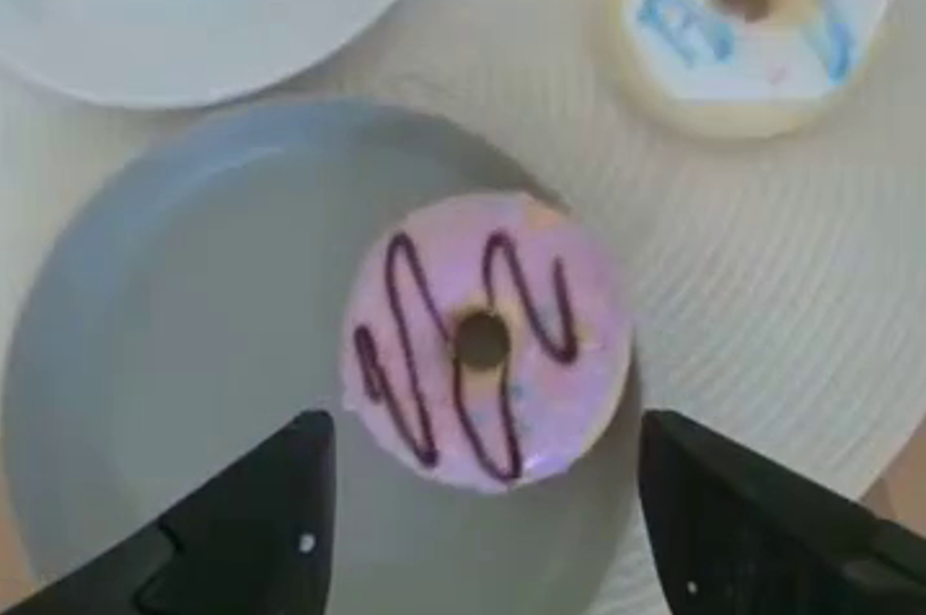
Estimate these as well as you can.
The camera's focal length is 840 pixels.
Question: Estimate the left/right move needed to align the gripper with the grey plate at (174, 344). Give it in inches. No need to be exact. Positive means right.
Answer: -3

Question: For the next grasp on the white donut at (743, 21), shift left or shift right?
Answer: right

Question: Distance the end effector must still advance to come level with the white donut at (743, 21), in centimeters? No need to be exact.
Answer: 16

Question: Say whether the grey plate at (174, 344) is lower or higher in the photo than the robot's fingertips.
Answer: higher

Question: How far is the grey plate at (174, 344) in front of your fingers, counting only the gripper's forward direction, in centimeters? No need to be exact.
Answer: 15

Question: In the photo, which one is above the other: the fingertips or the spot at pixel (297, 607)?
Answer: the fingertips

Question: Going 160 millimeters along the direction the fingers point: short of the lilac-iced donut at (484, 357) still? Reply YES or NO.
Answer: NO

